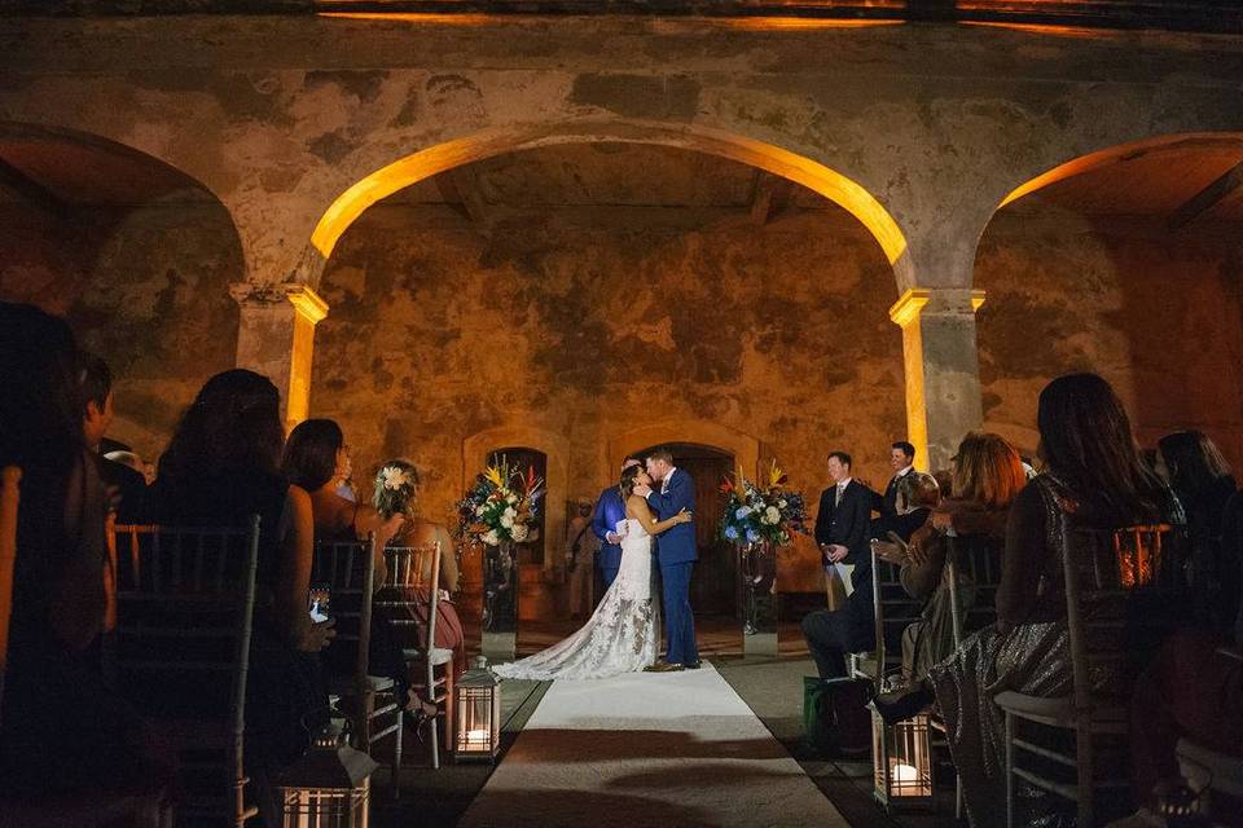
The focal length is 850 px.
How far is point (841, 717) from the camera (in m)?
3.646
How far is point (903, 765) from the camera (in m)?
2.916
